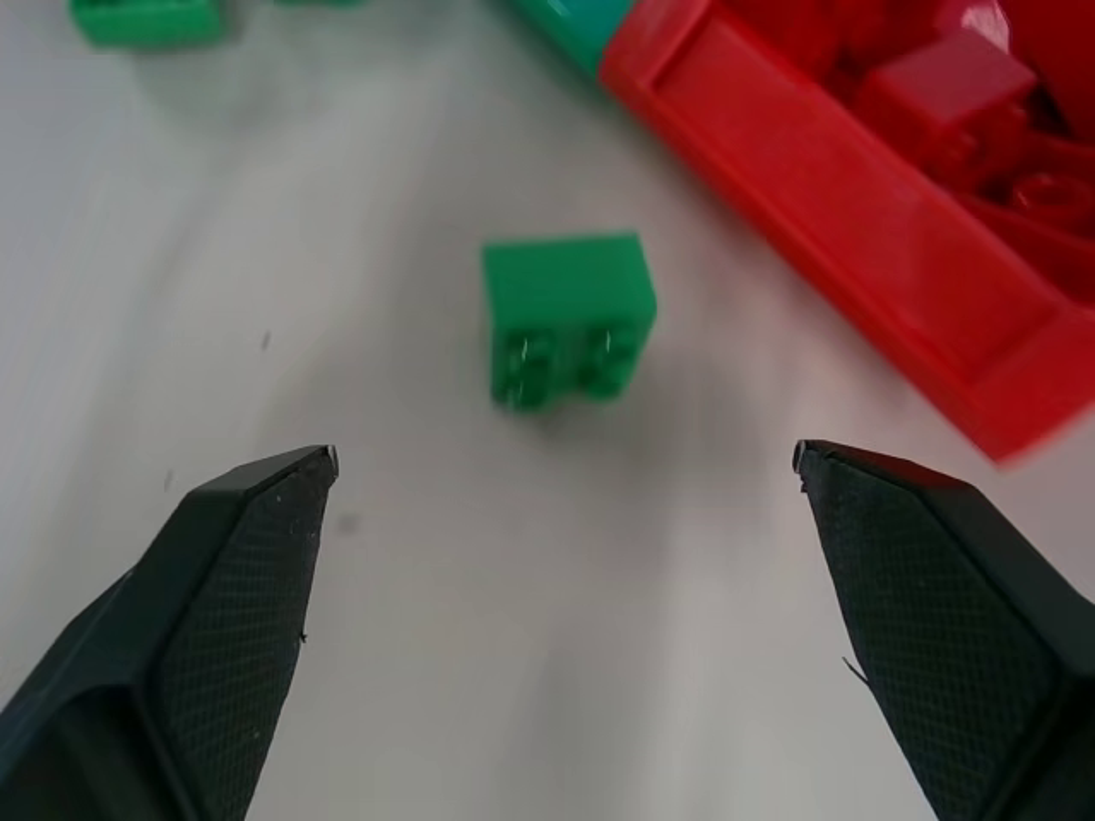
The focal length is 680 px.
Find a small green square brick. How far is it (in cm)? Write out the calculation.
Location: (572, 300)
Endpoints: (491, 329), (653, 316)
Size in pixels = √((653 − 491)² + (329 − 316)²) = 163 px
True size ≈ 2.8 cm
Depth = focal length × true size ÷ size in pixels = 680 × 2.8 ÷ 163 = 11.7 cm
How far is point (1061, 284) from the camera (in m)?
0.117
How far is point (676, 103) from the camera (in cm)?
14.5
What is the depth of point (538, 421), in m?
0.141
